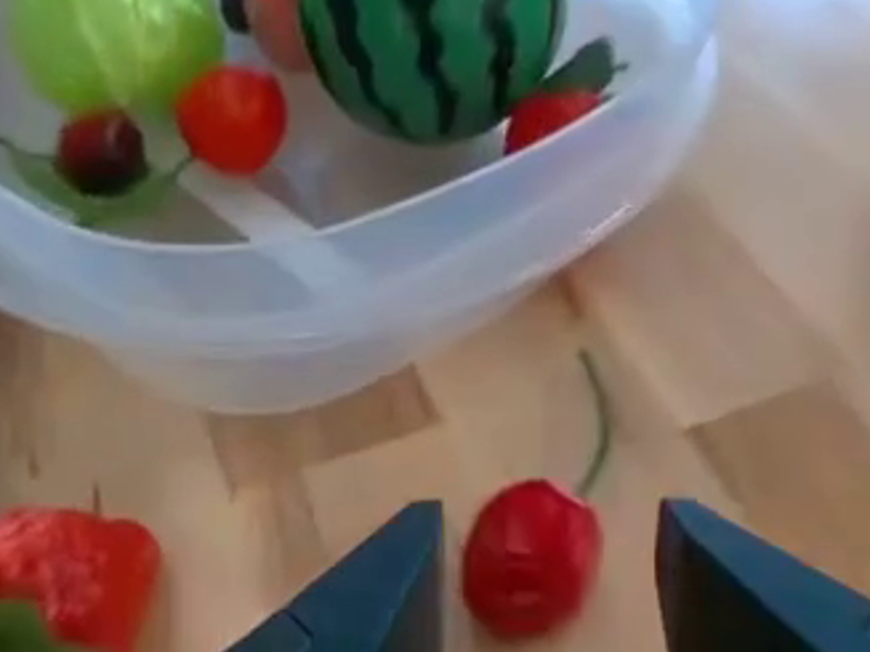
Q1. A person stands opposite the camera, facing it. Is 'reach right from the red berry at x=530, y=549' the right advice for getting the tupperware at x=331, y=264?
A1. Yes

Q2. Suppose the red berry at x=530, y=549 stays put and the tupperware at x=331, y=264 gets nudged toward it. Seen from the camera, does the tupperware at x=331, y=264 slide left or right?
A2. Right

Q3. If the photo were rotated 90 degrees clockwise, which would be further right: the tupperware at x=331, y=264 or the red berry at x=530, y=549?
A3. The tupperware

